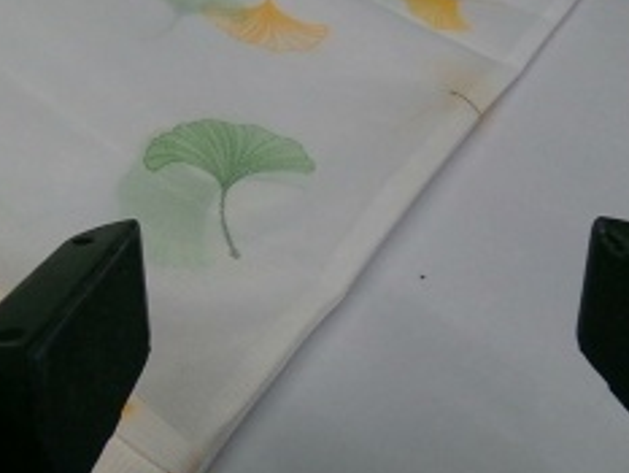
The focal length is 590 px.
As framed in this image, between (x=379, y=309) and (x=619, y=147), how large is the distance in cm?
15.0

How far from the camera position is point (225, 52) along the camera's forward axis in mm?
240

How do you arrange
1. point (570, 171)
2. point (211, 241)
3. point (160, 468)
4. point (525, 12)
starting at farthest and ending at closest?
point (525, 12), point (570, 171), point (211, 241), point (160, 468)

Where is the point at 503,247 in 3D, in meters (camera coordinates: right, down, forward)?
(0.066, 0.004, 0.206)

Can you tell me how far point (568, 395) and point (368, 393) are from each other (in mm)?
62

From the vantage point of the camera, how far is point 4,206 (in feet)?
0.58

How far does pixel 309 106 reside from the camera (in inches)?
9.06

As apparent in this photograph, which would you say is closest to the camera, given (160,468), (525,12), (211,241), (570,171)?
(160,468)

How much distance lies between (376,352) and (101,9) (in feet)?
0.60

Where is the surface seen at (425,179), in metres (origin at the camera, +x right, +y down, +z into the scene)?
(0.041, -0.021, 0.217)

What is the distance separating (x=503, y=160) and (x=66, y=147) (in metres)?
0.16

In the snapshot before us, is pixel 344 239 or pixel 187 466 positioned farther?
pixel 344 239

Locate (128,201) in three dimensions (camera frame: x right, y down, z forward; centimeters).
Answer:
(-5.9, -1.1, 18.6)

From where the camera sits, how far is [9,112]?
0.655 ft

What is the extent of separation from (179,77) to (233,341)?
0.11 metres

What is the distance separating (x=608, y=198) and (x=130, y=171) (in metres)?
0.18

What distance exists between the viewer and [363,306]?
0.592 ft

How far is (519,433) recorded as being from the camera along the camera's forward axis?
0.542 feet

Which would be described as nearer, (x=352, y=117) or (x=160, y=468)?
(x=160, y=468)

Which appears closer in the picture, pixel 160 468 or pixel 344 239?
pixel 160 468

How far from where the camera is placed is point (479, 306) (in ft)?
0.62

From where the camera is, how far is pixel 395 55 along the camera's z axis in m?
0.26

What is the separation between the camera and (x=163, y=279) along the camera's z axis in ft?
0.57
